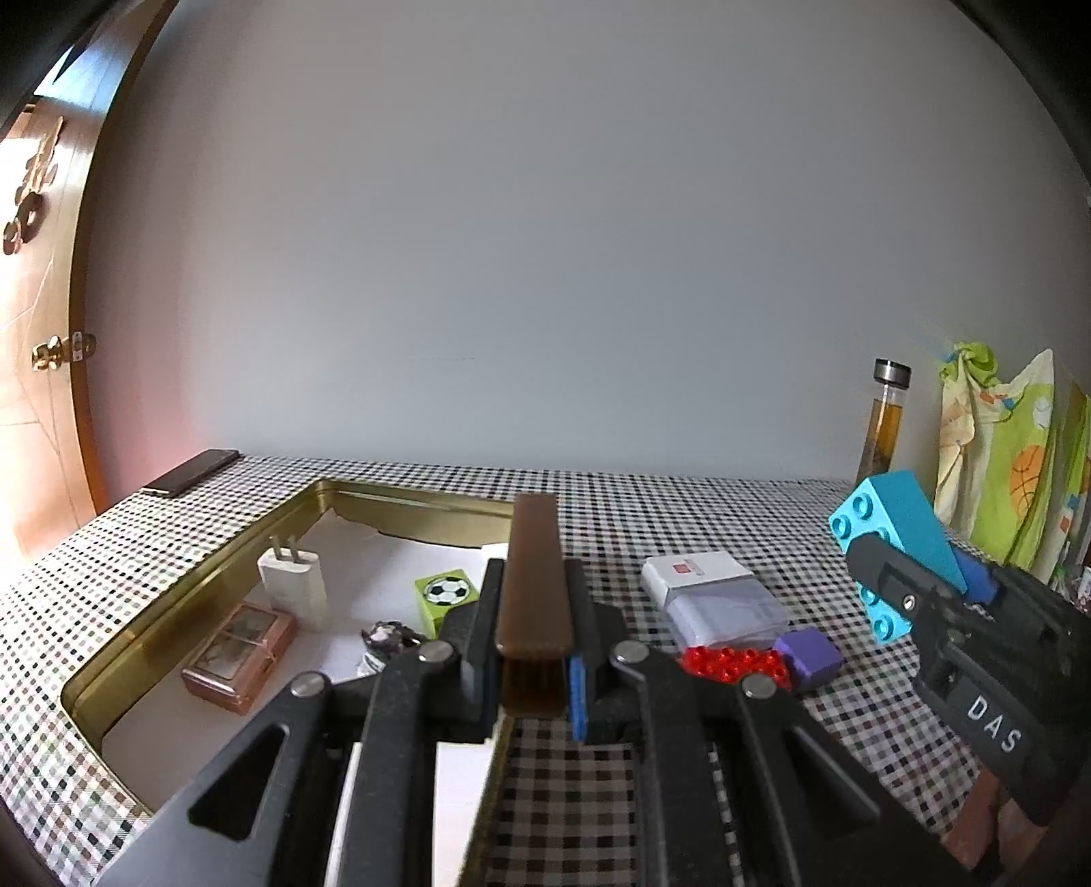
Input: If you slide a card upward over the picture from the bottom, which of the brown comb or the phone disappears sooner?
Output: The brown comb
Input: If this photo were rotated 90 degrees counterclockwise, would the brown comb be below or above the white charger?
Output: Above
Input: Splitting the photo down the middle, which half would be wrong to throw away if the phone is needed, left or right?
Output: Left
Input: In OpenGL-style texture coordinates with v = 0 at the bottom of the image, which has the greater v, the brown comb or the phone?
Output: The phone
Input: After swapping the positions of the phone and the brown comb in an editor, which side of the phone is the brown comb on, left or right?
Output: Left
